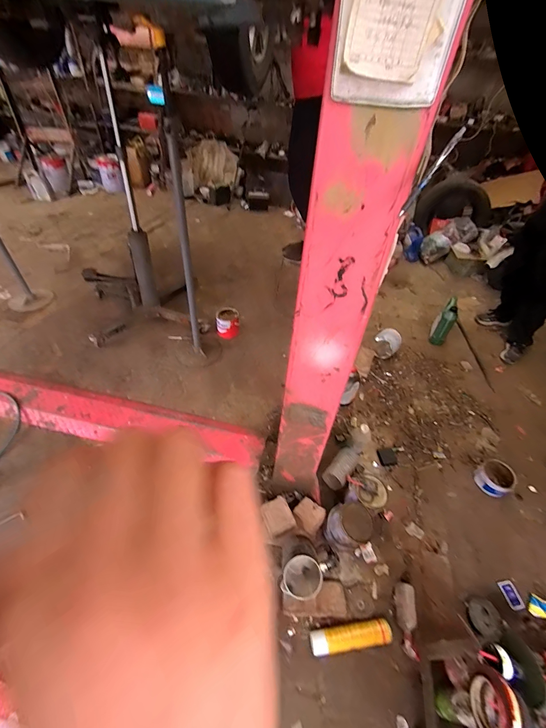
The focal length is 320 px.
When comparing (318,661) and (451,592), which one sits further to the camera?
(451,592)

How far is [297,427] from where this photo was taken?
1.142 meters

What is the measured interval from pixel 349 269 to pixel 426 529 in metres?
1.320

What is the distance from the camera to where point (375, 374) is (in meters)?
2.092

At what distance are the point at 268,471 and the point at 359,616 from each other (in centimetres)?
64.5

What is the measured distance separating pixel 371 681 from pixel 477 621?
17.91 inches

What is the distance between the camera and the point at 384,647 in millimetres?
1128

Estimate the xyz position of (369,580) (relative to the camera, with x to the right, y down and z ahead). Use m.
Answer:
(0.389, 0.871, 1.294)

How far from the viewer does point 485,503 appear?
4.924ft

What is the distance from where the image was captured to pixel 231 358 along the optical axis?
2.121 m

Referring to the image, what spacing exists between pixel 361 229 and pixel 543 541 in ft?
5.426

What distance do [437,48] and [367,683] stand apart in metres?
1.631

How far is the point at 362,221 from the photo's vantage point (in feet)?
2.033

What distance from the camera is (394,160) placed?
0.535 m

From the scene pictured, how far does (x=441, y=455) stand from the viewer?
1.683 m

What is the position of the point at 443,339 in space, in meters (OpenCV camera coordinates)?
(1.169, -0.167, 2.202)

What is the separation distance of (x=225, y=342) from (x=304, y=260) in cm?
159.7

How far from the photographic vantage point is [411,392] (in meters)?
2.001

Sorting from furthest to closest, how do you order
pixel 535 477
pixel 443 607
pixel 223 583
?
pixel 535 477
pixel 443 607
pixel 223 583

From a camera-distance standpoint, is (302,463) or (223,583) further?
(302,463)

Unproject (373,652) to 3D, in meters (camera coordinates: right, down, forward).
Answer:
(0.350, 1.002, 1.115)

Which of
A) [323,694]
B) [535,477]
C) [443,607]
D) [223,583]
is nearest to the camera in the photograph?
[223,583]

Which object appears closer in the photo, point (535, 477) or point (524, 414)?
point (535, 477)
